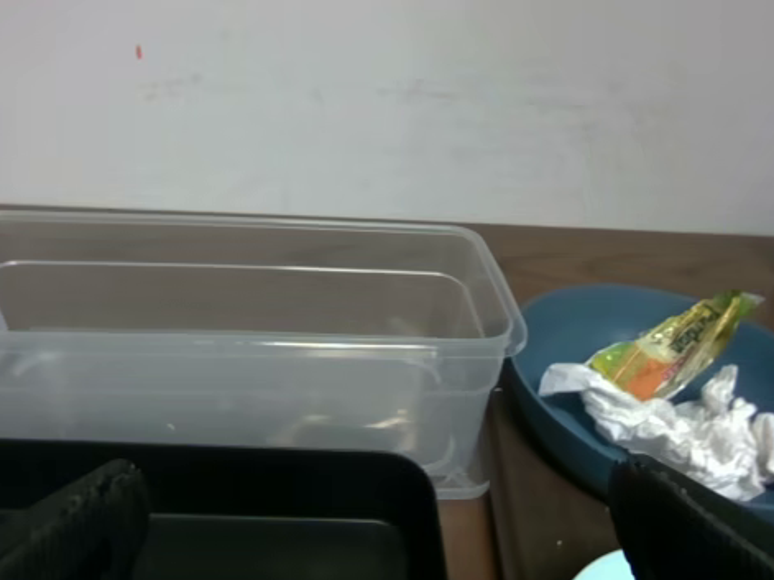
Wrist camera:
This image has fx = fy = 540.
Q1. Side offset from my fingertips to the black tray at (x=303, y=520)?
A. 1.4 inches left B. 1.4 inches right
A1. A. 1.4 inches left

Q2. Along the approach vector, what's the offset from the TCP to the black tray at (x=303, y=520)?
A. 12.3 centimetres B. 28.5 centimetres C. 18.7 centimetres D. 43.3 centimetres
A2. A. 12.3 centimetres

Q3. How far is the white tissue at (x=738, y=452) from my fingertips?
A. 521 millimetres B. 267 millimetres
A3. B. 267 millimetres

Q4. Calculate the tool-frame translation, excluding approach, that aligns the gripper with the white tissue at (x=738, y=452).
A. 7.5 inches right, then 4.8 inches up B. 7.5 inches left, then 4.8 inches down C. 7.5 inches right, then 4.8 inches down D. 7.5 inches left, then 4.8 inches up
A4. C. 7.5 inches right, then 4.8 inches down

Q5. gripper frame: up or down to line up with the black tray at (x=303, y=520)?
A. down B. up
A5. A. down

